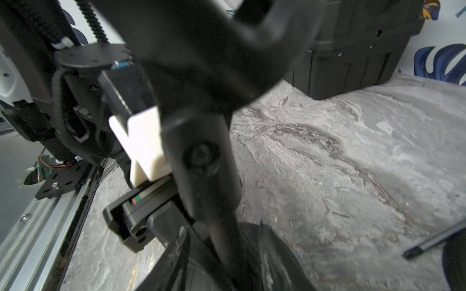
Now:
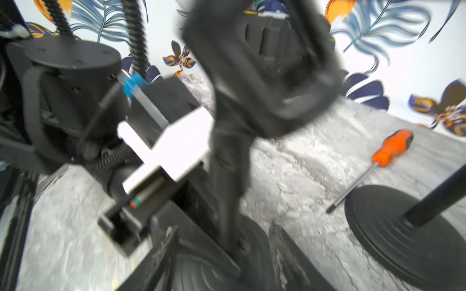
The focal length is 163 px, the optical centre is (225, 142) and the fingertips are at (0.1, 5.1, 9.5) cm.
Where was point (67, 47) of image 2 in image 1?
[97, 51]
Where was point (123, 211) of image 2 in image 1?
[123, 206]
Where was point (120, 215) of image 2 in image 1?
[123, 210]
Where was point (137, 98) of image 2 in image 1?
[103, 85]
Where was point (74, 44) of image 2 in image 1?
[102, 47]
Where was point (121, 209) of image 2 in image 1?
[122, 205]
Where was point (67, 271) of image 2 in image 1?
[105, 249]
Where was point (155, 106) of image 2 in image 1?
[119, 93]
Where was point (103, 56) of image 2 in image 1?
[120, 54]
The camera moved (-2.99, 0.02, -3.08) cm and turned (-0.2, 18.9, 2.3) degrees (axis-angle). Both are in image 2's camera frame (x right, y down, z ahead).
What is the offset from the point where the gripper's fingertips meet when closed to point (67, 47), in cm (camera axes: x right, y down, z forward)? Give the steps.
In image 1: (97, 51)
Lens distortion: small
With the camera's turn undone = (97, 51) rotated by (0.2, -18.9, -2.3) degrees = (-33, 18)
Disparity in x = -33 - 67 = -100 px
Pixels from centre = -33 - 225 = -258 px
Depth = (focal length * move right - pixels from centre * move ahead) / disparity = (163 * (-2.99) - (-258) * (-3.08)) / (-100) = (-487.37 - 794.64) / (-100) = -1282.01 / (-100) = 12.8 cm
Right of the camera ≈ -12.5 cm
Down from the camera ≈ -7.0 cm
Offset = (right, down, depth) - fingertips = (-12.5, -7.0, 12.8) - (0.1, 5.1, 9.5) = (-12.6, -12.1, 3.3) cm
Between the fingers? no
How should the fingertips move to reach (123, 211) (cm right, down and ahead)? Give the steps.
In image 1: (123, 206)
Lens distortion: small
With the camera's turn undone = (123, 206) rotated by (0.2, -18.9, -2.3) degrees = (29, 234)
Disparity in x = 29 - 123 = -94 px
Pixels from centre = 29 - 225 = -196 px
Depth = (focal length * move right - pixels from centre * move ahead) / disparity = (163 * (-2.99) - (-196) * (-3.08)) / (-94) = (-487.37 - 603.68) / (-94) = -1091.05 / (-94) = 11.6 cm
Right of the camera ≈ -7.3 cm
Down from the camera ≈ 4.6 cm
Offset = (right, down, depth) - fingertips = (-7.3, 4.6, 11.6) - (0.1, 5.1, 9.5) = (-7.4, -0.5, 2.1) cm
Between the fingers? no
